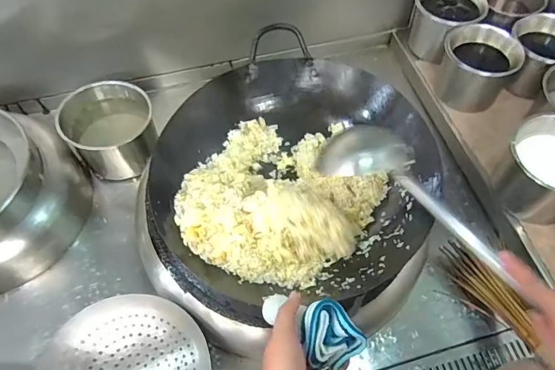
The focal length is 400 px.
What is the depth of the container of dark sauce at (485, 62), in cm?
85.0
